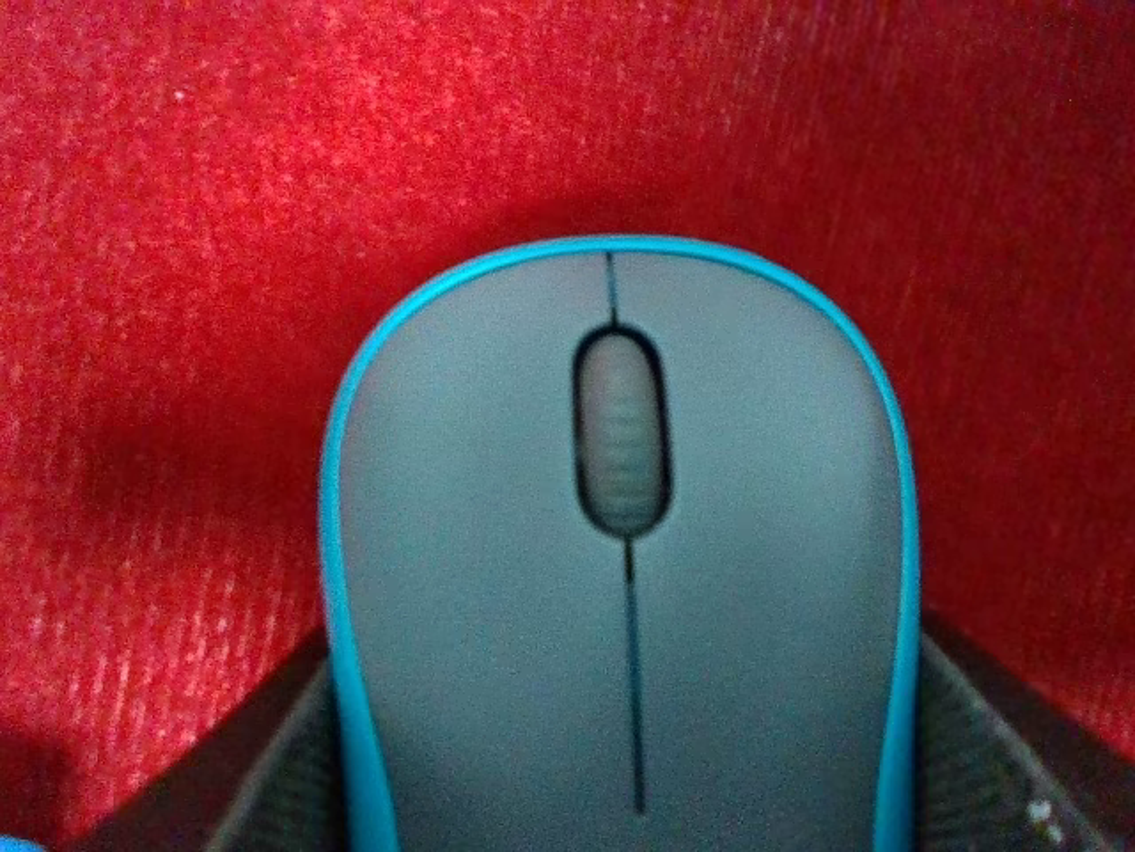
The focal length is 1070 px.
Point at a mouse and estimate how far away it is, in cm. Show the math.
Location: (621, 513)
Endpoints: (321, 543), (915, 543)
Apparent span = 915 - 321 = 594 px
Physical span ~ 5.8 cm
Depth = focal length * physical span / apparent span = 1070 * 5.8 / 594 = 10.4 cm
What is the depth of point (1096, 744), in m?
0.096
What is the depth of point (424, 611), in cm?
9.9
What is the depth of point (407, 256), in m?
0.124
